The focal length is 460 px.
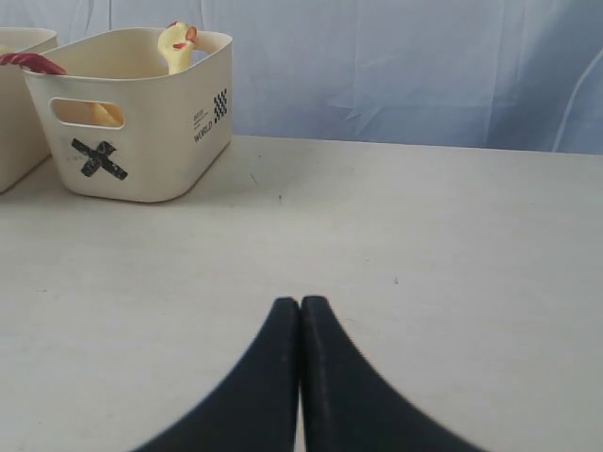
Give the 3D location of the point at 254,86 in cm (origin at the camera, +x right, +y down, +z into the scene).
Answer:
(-7.6, -20.1, 77.9)

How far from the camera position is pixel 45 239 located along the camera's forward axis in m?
0.460

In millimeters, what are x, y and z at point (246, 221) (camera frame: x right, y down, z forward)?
(-57, 17, 493)

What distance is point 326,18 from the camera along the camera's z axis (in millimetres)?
707

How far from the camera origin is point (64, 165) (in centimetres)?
50.9

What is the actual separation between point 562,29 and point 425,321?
1.754 ft

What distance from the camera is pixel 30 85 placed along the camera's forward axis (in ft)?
1.504

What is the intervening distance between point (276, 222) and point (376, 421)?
429 millimetres

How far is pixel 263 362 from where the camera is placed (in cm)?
8.5

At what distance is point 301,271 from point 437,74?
45.7cm

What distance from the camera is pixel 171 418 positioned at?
297mm

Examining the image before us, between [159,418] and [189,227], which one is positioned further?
[189,227]

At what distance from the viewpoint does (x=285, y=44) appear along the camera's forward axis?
73.6 centimetres

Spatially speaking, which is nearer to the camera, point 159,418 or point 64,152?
point 159,418

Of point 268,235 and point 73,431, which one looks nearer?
point 73,431

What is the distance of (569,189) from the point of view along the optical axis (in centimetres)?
55.9

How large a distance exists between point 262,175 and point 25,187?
27.5 cm

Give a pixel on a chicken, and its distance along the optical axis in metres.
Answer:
(176,43), 0.607 metres
